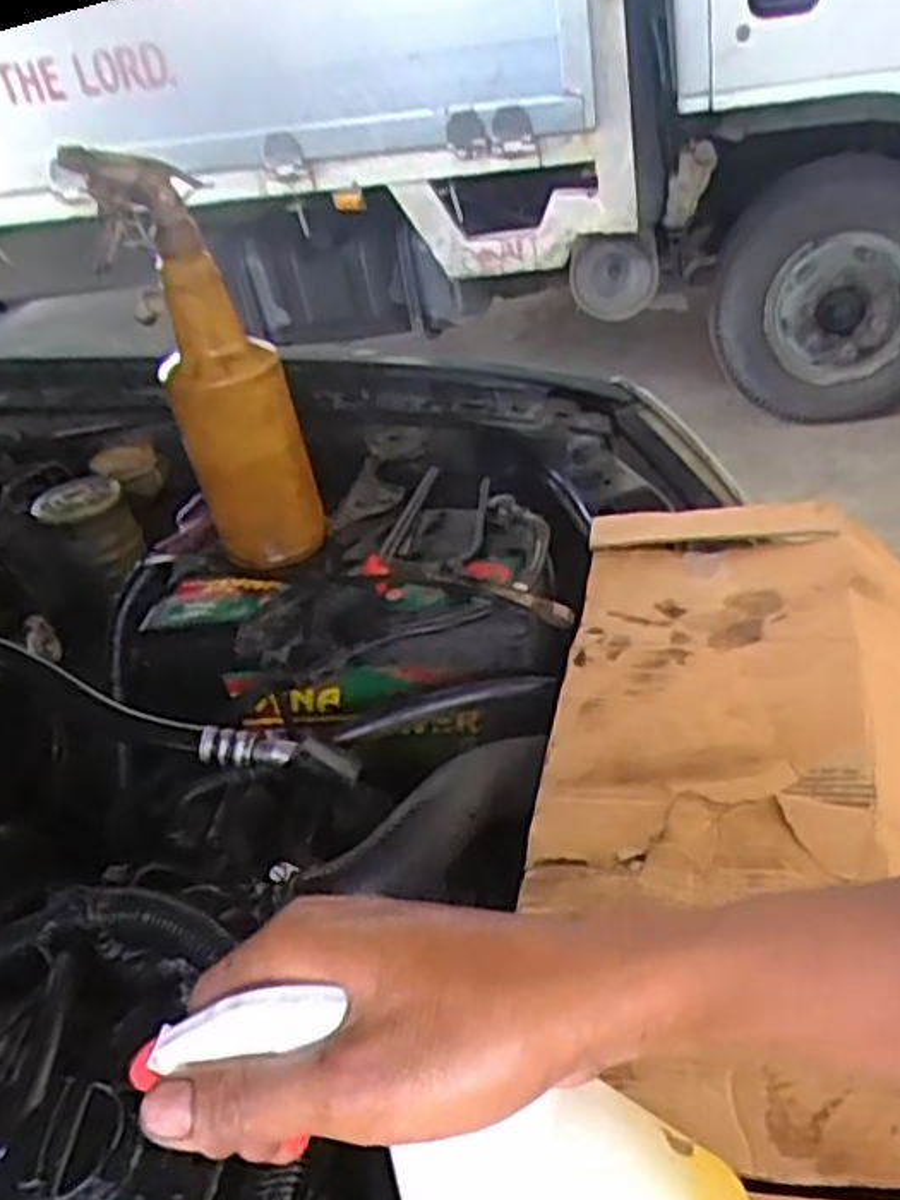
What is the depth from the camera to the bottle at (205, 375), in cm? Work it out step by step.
Edges: (117, 154), (298, 565)
True span across the line of sight ≈ 33.1 cm
Span in pixels = √((298 - 117)² + (565 - 154)²) = 449 px
Focal length ≈ 960 px
Distance from the camera = focal length · true span / span in pixels = 960 · 33.1 / 449 = 70.8 cm
